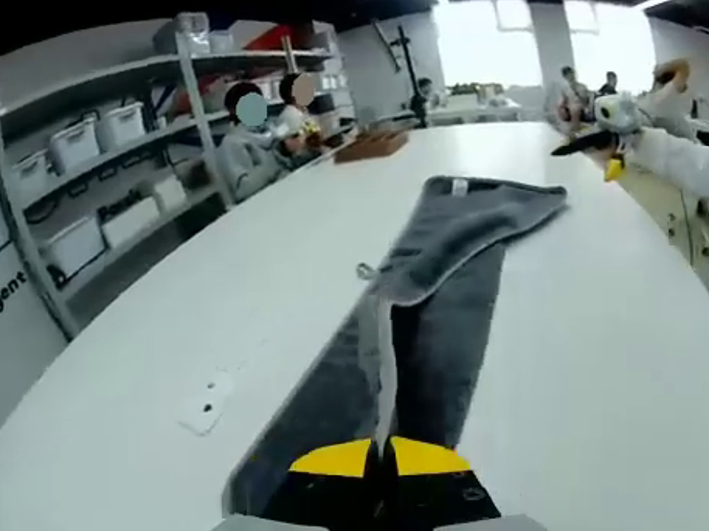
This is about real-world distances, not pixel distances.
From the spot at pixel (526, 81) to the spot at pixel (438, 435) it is 6141 millimeters.
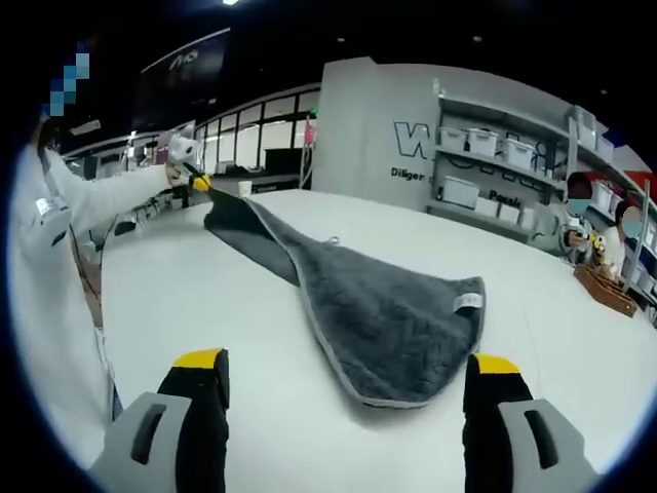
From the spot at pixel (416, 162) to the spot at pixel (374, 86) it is 1226 millimeters.
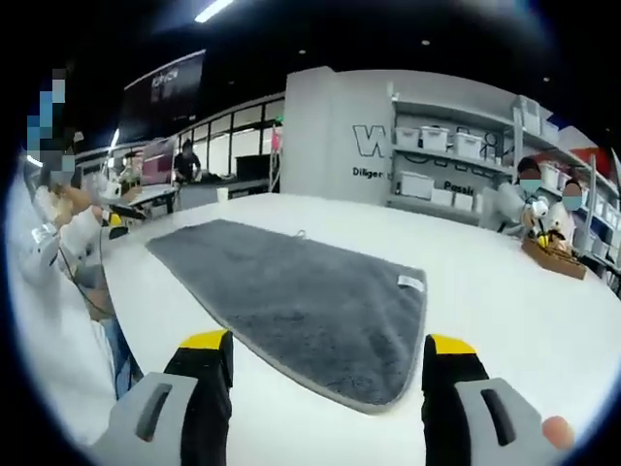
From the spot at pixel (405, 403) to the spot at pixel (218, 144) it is 5702 millimeters.
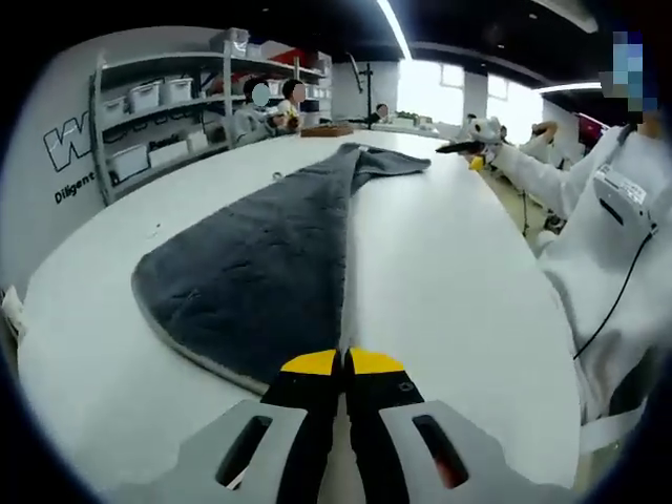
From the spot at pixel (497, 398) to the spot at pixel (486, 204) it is 386 millimeters.
